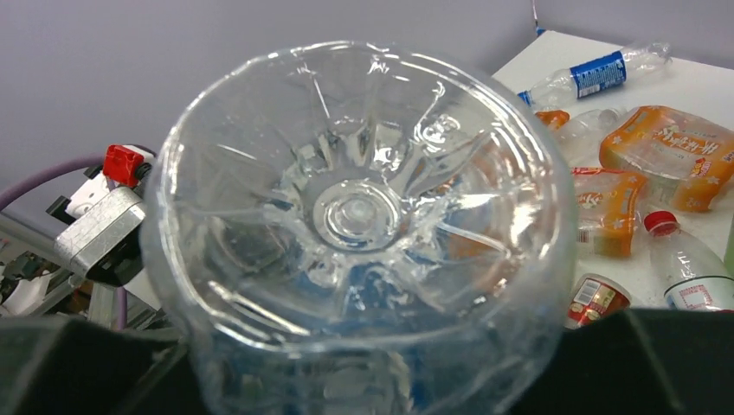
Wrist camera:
camera-to-point (614, 193) distance: 18.7 in
direct distance point (48, 98)–point (664, 53): 37.9 in
camera range to point (640, 16): 25.4 in
farther item, point (48, 98) vs point (640, 289): point (48, 98)
